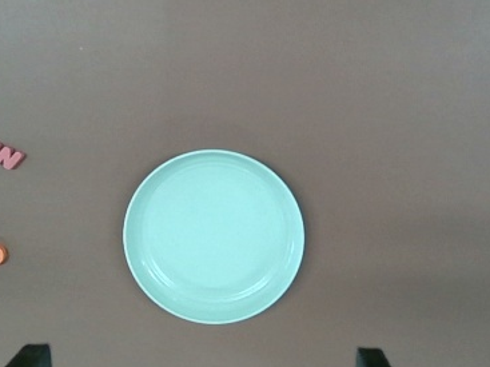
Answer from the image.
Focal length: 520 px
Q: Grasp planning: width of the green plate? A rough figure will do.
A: Roughly 200 mm.
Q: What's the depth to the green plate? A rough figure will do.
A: Roughly 585 mm.
